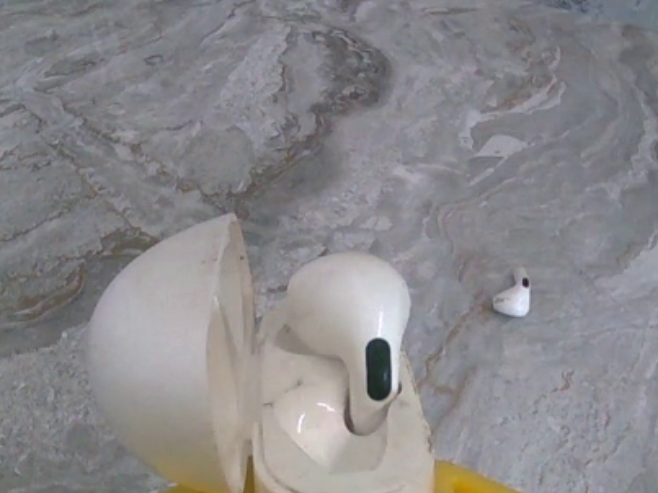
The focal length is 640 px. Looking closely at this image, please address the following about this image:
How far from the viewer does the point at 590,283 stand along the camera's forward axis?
0.311 m

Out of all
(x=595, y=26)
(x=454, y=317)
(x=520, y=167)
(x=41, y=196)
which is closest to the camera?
(x=454, y=317)

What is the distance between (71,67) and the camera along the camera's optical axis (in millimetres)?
419

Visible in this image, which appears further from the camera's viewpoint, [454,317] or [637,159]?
[637,159]

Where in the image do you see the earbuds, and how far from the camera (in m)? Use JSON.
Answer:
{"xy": [355, 320], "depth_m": 0.079}

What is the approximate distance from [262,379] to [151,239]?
24.6cm

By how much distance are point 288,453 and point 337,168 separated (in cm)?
30.1

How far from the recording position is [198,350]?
64mm

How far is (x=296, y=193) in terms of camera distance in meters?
0.343

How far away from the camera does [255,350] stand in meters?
0.084

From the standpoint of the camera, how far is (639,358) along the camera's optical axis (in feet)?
0.920

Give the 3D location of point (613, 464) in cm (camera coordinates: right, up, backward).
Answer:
(10.9, -8.4, -24.2)

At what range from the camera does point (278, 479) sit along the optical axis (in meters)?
0.065

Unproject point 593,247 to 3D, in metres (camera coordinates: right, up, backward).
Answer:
(0.137, -0.001, -0.331)

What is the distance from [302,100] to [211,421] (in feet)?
1.198

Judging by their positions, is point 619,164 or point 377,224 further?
point 619,164

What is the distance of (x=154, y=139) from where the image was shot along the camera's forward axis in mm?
368

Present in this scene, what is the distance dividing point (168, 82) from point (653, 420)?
1.091 feet
